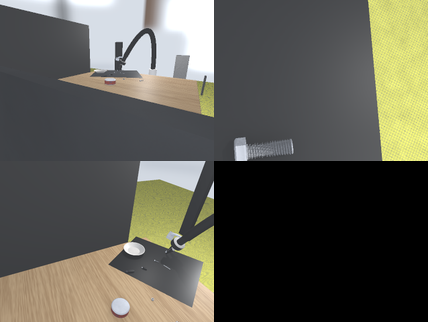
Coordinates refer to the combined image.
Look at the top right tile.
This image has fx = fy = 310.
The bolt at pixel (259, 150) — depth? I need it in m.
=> 0.114 m, roughly.
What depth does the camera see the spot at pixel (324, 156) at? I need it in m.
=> Roughly 0.126 m.
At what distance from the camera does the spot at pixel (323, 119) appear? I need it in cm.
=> 12.8 cm, roughly.
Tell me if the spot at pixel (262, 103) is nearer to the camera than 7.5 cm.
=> No
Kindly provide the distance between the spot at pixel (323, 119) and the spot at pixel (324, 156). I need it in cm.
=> It's about 1.5 cm.
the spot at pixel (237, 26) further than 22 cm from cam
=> No
